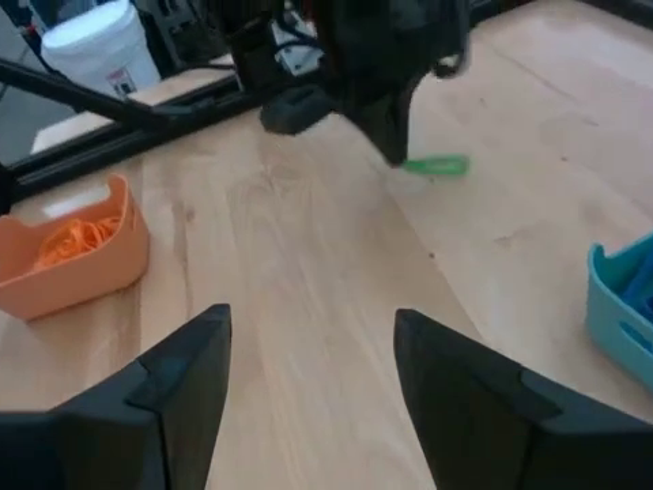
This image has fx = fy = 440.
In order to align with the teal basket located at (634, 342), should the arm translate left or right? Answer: right
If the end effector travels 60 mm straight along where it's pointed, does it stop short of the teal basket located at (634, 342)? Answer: yes
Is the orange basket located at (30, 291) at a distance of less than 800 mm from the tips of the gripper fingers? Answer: yes
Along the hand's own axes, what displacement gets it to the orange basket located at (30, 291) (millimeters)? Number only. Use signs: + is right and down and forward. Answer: [-216, 109, 236]
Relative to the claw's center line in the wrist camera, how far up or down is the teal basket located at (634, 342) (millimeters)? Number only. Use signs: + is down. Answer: 62
